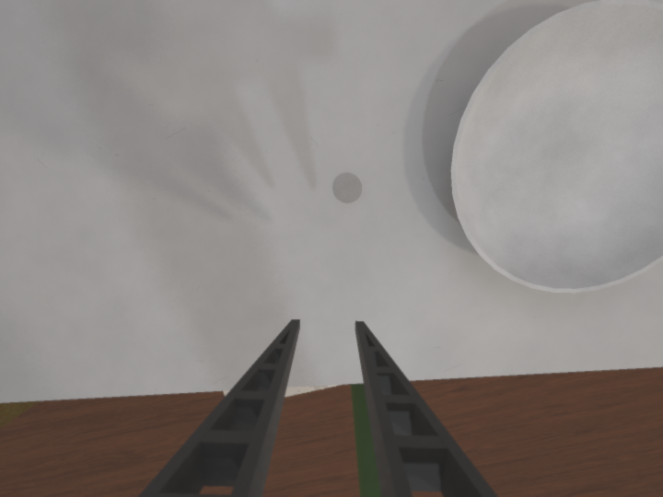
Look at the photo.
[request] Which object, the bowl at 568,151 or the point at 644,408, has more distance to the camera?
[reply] Between the bowl at 568,151 and the point at 644,408, the one lying at greater depth is the point at 644,408.
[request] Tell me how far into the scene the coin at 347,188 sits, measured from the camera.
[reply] The coin at 347,188 appears at a camera distance of 19.6 centimeters.
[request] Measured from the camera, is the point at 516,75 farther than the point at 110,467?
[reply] Nope.
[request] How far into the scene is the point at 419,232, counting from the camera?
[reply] The point at 419,232 appears at a camera distance of 20.4 centimeters.
